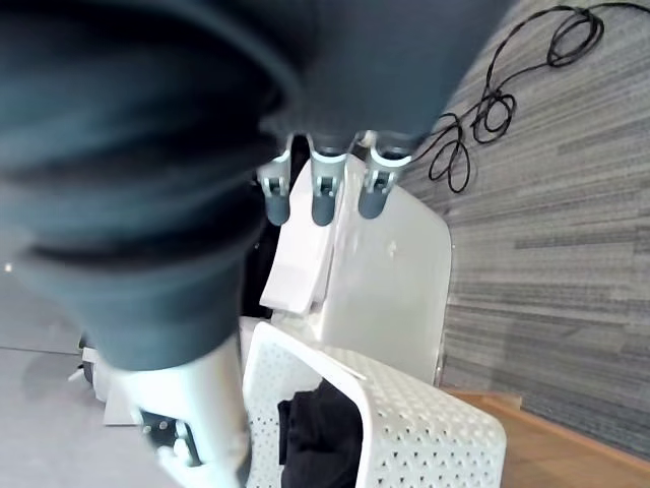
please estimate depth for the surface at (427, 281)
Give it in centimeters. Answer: 84.5 centimeters
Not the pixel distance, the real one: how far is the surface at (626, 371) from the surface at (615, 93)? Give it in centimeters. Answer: 53.0 centimeters
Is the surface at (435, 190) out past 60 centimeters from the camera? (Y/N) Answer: Y
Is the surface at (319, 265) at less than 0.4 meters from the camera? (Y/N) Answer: N
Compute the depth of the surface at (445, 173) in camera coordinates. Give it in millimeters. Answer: 1004 millimeters
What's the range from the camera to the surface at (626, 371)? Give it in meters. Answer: 0.518 meters
